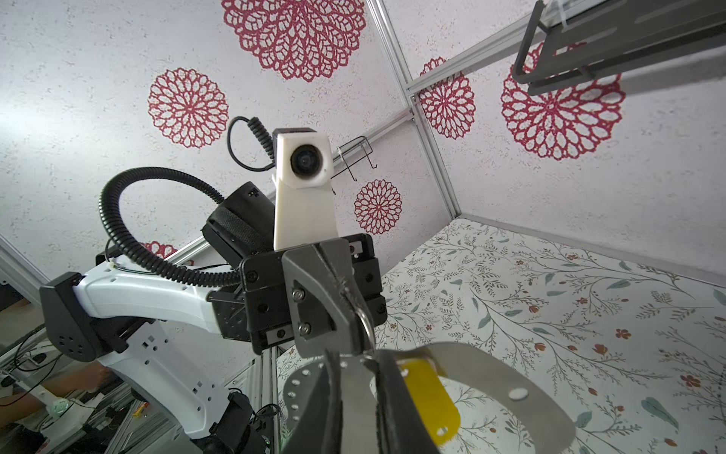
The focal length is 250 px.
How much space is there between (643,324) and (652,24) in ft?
1.20

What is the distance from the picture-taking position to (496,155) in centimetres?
64.4

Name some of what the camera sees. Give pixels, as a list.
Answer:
- split ring (367,326)

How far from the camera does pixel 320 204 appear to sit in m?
0.19

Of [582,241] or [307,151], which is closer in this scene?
[307,151]

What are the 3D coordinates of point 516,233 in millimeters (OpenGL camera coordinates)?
(401, -31, -655)

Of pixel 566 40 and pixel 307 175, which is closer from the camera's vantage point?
pixel 307 175

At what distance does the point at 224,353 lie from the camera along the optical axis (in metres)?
0.74

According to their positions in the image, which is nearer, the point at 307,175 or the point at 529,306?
the point at 307,175

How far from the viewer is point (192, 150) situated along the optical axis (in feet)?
2.07

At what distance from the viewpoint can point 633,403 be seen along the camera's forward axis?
31.1 cm

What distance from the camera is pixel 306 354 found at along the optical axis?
161 mm

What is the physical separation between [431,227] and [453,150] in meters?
0.27

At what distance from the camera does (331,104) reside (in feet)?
2.37

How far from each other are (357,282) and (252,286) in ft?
0.25

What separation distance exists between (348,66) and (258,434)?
2.773 ft

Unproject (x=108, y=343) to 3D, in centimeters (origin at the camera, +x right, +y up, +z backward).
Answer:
(-33.2, -15.1, -33.4)

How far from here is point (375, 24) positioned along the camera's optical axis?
0.72 metres
